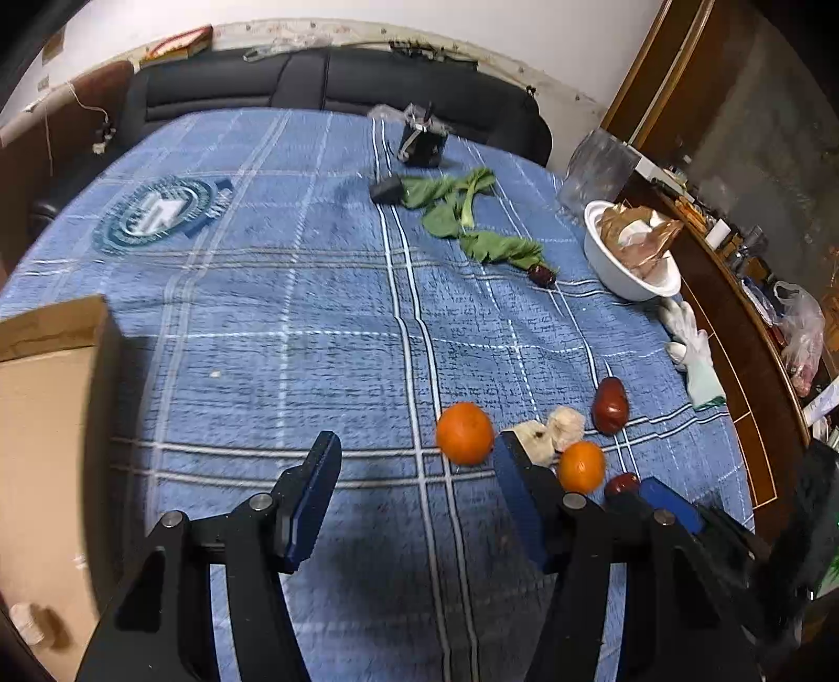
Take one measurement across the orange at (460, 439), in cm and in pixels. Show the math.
Real size ~ 3.0 cm
Edge pixels: (445, 456), (485, 413)
Apparent size = sqrt((485 - 445)**2 + (456 - 413)**2) = 59 px
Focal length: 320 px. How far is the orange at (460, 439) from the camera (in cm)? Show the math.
Distance = focal length * real size / apparent size = 320 * 3.0 / 59 = 16.3 cm
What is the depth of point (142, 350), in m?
0.145
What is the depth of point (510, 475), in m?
0.098
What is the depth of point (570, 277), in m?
0.305
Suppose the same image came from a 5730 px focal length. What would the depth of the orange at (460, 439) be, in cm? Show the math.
Distance = focal length * real size / apparent size = 5730 * 3.0 / 59 = 291.4 cm
